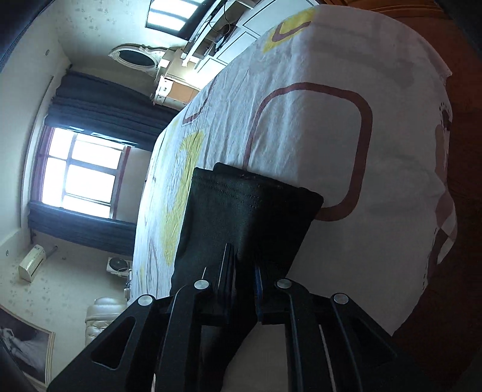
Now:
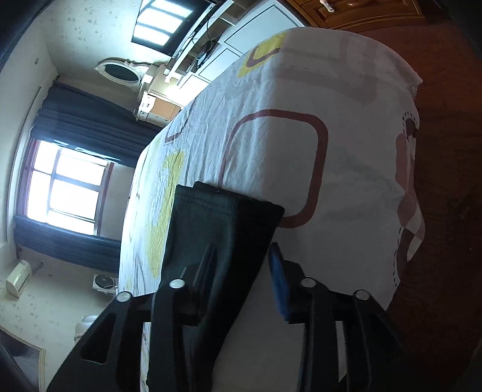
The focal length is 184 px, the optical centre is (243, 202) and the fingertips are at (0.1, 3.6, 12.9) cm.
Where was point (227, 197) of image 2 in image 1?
[253, 183]
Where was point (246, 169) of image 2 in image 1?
[278, 149]
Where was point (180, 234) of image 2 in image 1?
[198, 222]
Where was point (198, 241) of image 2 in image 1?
[217, 231]
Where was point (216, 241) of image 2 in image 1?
[239, 232]
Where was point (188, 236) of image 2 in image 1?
[207, 225]
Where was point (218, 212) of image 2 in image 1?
[242, 199]
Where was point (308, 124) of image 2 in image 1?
[349, 102]
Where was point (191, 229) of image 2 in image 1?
[210, 216]
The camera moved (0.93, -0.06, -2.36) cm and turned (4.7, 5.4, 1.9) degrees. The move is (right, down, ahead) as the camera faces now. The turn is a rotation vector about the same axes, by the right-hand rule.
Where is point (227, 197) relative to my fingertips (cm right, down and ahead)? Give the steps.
Match in image 1: (253, 183)
Lens distortion: small
Without the rotation = (253, 183) rotated by (-4.7, -5.4, -1.9) degrees = (235, 198)
Parallax in x = 235 − 227 = 8 px, too small to triangulate
Estimated depth ≈ 14.3 cm
Right of the camera = (x − centre x) × depth ÷ focal length = (227 − 243) × 14.3 ÷ 184 = -1.2 cm
Down from the camera = (y − centre y) × depth ÷ focal length = (197 − 202) × 14.3 ÷ 184 = -0.4 cm
Offset = (right, down, depth) − fingertips = (-1.2, -0.4, 14.3) − (0.1, 3.6, 12.9) = (-1.3, -4.0, 1.4) cm
Would the fingertips close on that exact spot? no
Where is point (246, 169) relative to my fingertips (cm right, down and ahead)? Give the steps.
Match in image 1: (278, 149)
Lens distortion: too large to triangulate
Estimated depth ≈ 15.7 cm
Right of the camera = (x − centre x) × depth ÷ focal length = (246 − 243) × 15.7 ÷ 184 = 0.3 cm
Down from the camera = (y − centre y) × depth ÷ focal length = (169 − 202) × 15.7 ÷ 184 = -2.8 cm
Offset = (right, down, depth) − fingertips = (0.3, -2.8, 15.7) − (0.1, 3.6, 12.9) = (0.2, -6.4, 2.8) cm
Would the fingertips close on that exact spot? no
